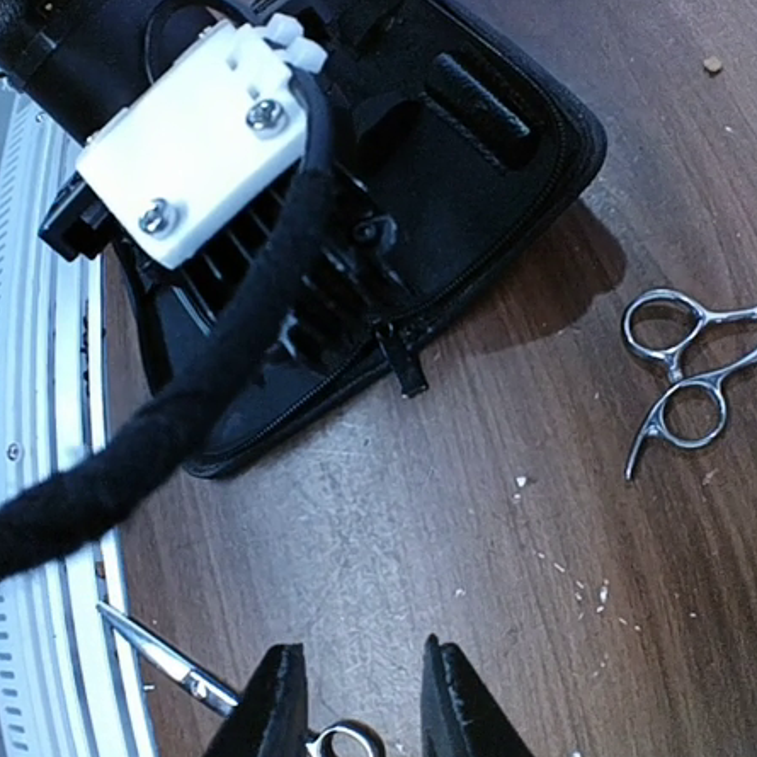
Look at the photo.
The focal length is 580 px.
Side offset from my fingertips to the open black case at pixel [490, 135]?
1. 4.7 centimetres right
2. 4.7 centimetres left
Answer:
1
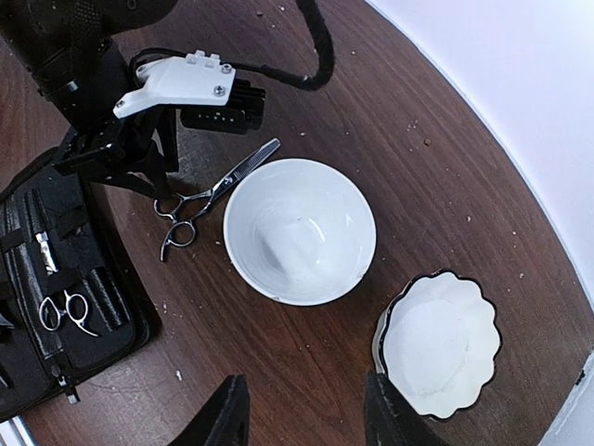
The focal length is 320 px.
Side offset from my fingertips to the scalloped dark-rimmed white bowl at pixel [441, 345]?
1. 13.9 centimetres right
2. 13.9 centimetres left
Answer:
1
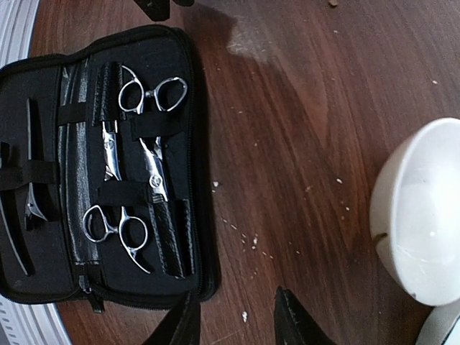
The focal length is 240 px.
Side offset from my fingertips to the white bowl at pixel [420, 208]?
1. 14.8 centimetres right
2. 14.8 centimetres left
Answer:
1
